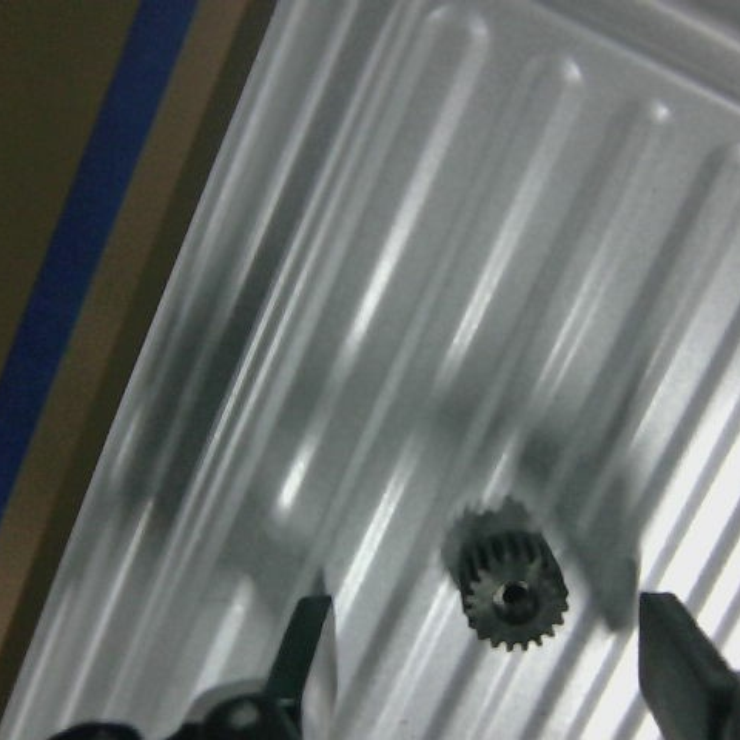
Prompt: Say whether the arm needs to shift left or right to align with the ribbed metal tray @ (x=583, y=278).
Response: From what I can see, right.

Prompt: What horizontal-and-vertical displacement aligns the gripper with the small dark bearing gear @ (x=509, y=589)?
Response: Shift it 0.5 centimeters right and 1.2 centimeters up.

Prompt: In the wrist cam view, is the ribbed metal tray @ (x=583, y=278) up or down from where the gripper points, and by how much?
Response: About 7.7 centimeters up.

